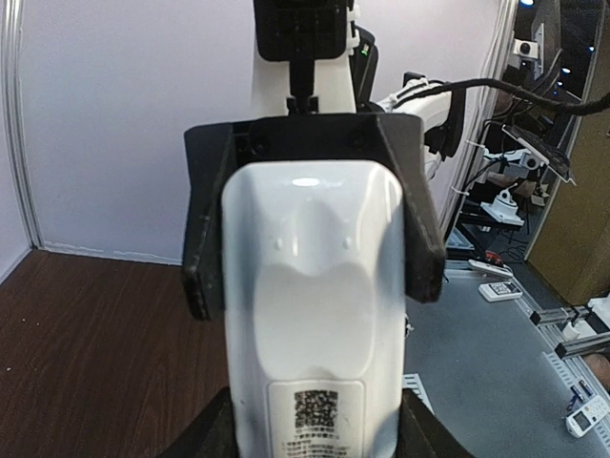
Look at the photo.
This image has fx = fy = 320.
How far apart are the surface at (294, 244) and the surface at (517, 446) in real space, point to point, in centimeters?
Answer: 53.5
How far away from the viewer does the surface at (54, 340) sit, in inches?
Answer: 15.5
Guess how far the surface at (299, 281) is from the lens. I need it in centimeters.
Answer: 7.5
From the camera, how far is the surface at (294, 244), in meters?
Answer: 0.075
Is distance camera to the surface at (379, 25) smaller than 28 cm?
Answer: No
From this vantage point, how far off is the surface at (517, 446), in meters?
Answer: 0.358
